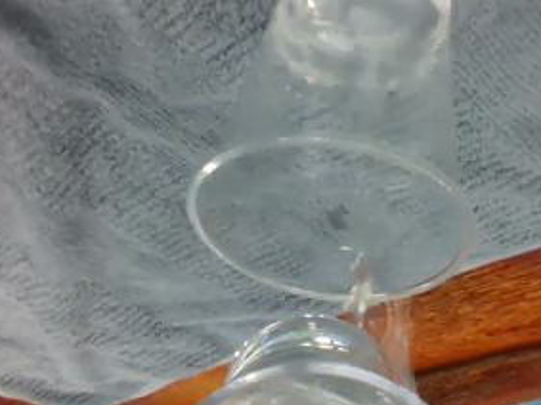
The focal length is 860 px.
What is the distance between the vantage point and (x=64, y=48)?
319 mm

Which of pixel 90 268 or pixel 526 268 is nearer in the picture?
pixel 526 268

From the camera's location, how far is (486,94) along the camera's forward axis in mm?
298

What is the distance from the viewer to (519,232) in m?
0.361

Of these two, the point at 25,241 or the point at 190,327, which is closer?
the point at 25,241

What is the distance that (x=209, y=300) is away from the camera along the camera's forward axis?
463 millimetres

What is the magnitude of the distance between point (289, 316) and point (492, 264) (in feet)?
0.384

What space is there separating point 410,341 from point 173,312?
132 millimetres

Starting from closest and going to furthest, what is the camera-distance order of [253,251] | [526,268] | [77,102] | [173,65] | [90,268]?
[253,251] → [173,65] → [77,102] → [526,268] → [90,268]

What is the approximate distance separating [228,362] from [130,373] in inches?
2.81

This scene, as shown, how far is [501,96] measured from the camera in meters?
0.296

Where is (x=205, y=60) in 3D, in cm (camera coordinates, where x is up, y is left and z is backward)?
(5.1, 2.3, -31.0)

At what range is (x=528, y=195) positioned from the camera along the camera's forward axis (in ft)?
1.110

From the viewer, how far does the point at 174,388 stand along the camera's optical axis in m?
0.589

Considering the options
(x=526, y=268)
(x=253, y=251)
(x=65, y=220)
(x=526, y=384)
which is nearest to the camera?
(x=253, y=251)

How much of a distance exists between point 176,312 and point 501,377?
0.189 meters

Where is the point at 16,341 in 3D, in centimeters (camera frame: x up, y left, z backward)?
(-8.8, 16.0, -55.2)

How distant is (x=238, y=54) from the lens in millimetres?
305

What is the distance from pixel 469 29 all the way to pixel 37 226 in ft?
0.793

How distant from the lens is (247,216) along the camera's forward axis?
0.235m

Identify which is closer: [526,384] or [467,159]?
[467,159]

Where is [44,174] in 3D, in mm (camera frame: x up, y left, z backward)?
(12, 99, -388)

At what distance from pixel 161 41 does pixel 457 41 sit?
0.102m
